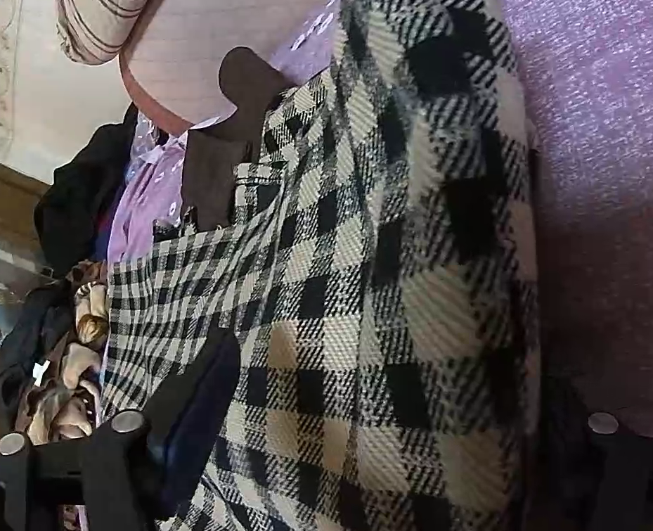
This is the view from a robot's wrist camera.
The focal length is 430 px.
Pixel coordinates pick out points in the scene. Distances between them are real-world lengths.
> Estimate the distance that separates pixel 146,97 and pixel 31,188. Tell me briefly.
It comes to 99 cm.
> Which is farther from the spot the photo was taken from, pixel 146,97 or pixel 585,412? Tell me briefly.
Pixel 146,97 is deeper.
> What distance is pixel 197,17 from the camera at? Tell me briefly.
Pixel 197,17 sits about 45 cm away.
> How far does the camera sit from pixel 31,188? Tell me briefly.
Close to 125 cm.
